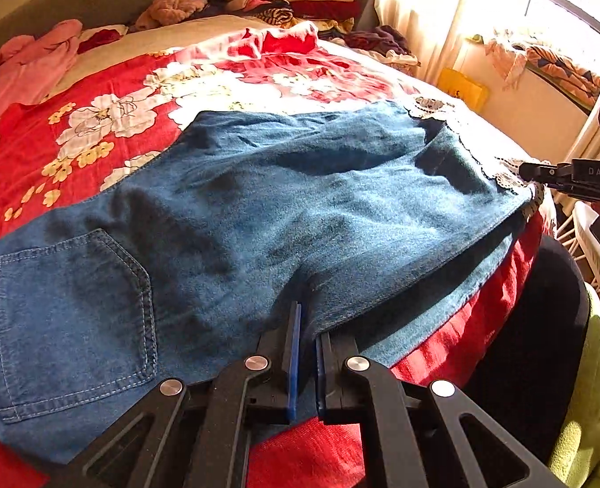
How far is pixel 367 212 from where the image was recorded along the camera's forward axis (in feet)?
0.574

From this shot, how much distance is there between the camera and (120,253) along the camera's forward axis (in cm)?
13.8

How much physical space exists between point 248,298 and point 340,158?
0.124 meters

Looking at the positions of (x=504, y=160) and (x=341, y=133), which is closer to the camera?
(x=341, y=133)

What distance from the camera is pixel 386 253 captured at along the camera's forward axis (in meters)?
0.132

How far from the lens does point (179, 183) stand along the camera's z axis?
172 millimetres

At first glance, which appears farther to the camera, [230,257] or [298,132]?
[298,132]

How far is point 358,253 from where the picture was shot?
5.33 inches

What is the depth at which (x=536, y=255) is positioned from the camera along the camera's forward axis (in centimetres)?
18.2

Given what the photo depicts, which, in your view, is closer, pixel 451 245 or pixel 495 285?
pixel 451 245

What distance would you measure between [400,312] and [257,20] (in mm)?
1743

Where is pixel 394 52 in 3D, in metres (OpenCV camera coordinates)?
(0.543, -1.112, 1.224)

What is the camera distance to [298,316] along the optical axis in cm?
10.5

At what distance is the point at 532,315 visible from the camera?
16.2cm

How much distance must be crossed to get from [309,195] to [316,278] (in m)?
0.069

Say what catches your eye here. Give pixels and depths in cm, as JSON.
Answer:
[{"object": "red flowered sheet", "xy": [98, 109], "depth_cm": 26.1}]

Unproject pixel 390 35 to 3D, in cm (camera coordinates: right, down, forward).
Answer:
(54.6, -127.9, 124.1)

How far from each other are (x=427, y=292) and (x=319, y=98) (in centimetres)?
27.9
